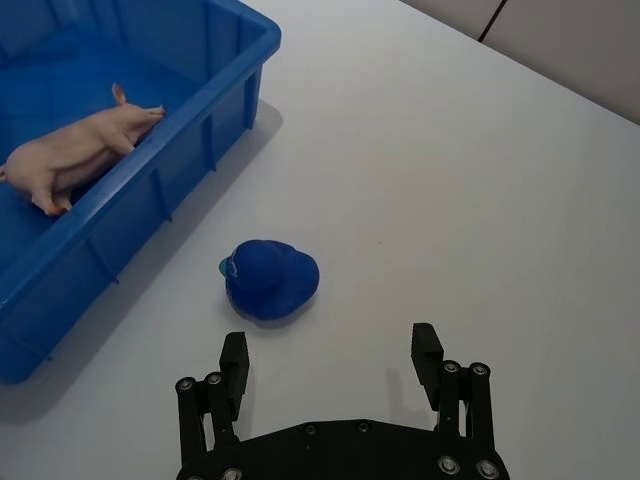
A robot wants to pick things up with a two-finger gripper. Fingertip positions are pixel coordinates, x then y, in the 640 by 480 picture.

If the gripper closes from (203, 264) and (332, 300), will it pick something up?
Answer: Yes

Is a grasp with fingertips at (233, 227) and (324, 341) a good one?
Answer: Yes

